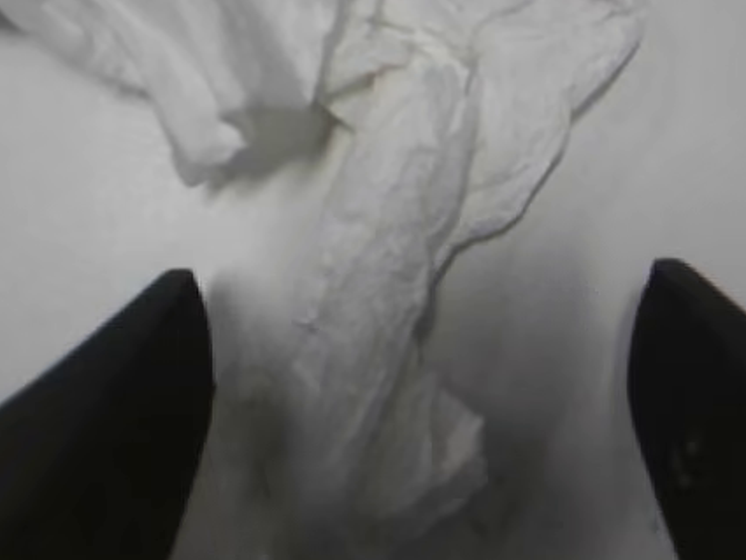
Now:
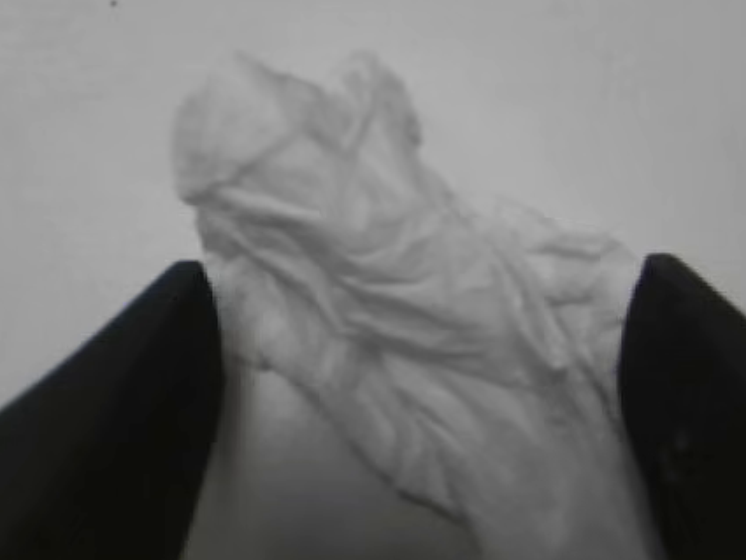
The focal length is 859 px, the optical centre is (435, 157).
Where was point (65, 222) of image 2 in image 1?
out of view
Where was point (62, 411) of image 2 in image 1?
on the gripper
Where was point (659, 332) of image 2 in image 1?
on the gripper
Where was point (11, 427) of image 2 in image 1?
on the gripper
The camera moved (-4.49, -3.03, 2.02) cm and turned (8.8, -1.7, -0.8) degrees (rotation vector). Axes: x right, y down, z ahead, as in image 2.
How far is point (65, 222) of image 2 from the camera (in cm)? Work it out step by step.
In image 1: out of view, so can't triangulate
Depth ≈ 12.9 cm
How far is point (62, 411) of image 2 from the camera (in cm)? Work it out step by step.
In image 1: it moves with the camera, so can't triangulate
Depth ≈ 8.3 cm
